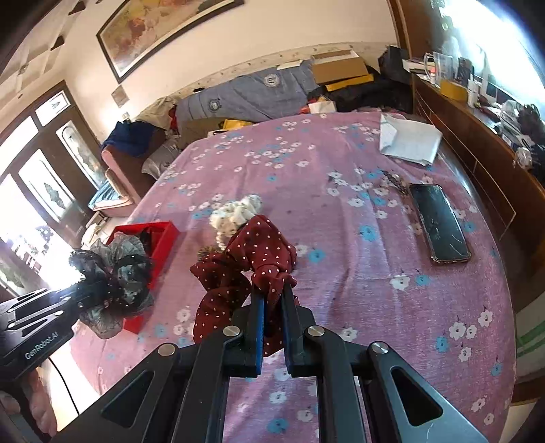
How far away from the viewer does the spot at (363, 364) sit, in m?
Depth: 0.062 m.
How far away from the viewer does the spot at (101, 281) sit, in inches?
5.3 in, roughly.
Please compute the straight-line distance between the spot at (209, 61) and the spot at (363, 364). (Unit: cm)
Roughly 229.5 cm.
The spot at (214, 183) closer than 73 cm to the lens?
yes
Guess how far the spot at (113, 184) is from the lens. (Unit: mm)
It's 1611 mm away.
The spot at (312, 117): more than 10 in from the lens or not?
yes
